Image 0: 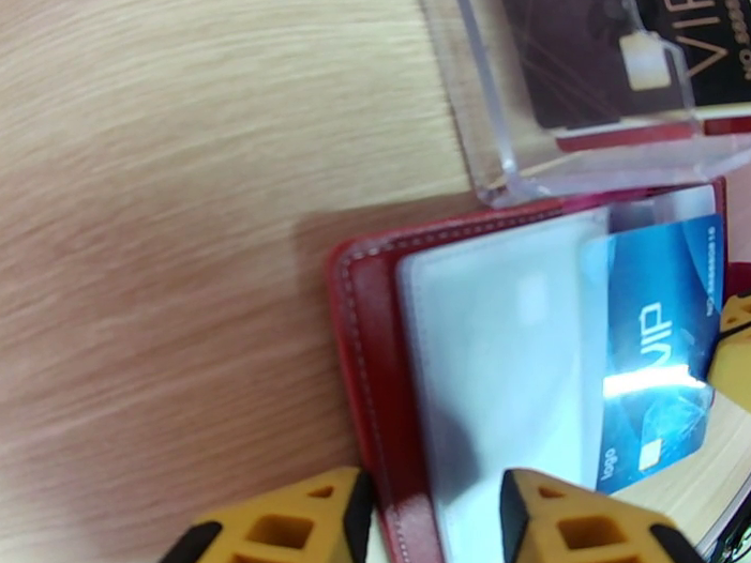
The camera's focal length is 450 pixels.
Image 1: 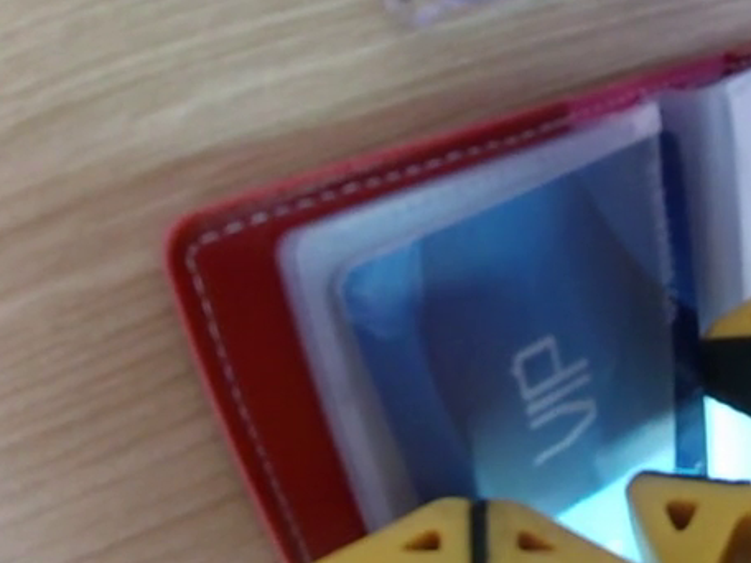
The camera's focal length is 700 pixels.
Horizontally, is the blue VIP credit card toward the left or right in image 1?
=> right
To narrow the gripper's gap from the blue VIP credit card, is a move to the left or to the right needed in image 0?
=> right
